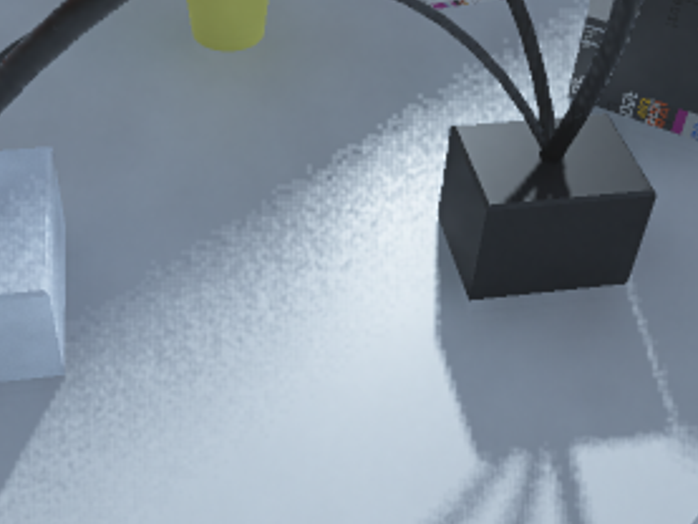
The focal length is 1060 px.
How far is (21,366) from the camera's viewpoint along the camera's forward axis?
48.3cm

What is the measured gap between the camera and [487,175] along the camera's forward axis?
512 millimetres

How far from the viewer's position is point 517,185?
0.508 metres

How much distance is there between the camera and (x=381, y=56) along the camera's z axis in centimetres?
69.1
